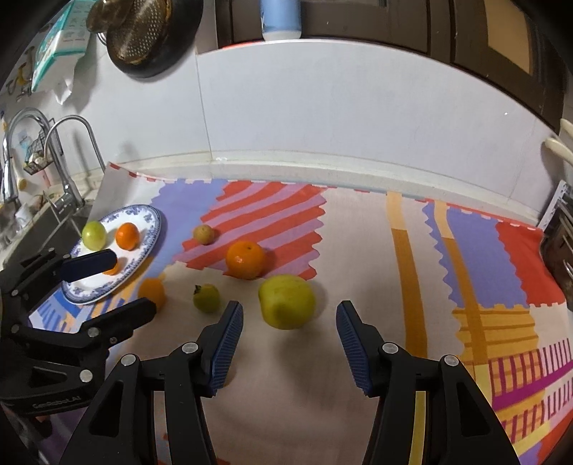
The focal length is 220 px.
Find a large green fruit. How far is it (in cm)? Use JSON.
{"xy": [287, 299], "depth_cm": 17.1}
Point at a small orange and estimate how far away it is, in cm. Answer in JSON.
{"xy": [245, 257], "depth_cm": 22.0}
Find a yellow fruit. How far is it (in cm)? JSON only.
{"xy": [203, 233], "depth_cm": 26.5}
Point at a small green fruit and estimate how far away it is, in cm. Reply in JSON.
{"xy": [206, 296], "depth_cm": 19.5}
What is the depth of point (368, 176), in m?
0.322
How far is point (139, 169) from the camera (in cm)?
40.4
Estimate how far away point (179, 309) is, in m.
0.210
